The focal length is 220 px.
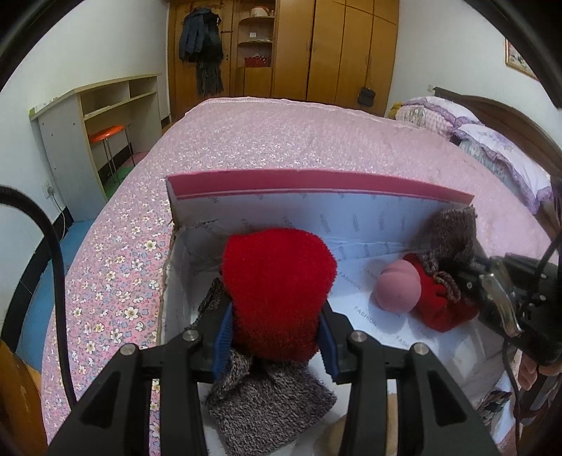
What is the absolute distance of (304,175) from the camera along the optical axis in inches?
4.41

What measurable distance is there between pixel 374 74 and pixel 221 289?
305.1 cm

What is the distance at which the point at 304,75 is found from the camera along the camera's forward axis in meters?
1.926

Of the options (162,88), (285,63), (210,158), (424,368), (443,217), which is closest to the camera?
(424,368)

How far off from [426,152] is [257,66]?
236.1 centimetres

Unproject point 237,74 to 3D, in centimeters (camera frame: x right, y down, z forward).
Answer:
(-42.4, -213.6, 214.7)

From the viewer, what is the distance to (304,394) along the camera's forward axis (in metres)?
0.092

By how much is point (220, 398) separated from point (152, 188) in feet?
0.907

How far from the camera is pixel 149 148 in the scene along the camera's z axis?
1.638 metres

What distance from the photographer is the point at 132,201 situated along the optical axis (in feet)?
0.807

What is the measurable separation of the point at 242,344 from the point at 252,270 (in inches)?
1.56

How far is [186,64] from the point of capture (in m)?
2.006

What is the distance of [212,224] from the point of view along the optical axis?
127 mm

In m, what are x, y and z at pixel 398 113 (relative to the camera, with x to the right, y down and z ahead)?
(1.007, -0.999, 1.267)

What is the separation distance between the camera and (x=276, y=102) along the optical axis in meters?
0.889

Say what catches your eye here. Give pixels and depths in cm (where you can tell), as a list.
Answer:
- wooden wardrobe [334, 49]
- pink floral cover [281, 140]: 42.6 cm
- pale shelf desk [95, 105]
- orange stool [105, 133]: 84.1 cm

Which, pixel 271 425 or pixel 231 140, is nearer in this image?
pixel 271 425

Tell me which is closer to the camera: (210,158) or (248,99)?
(210,158)
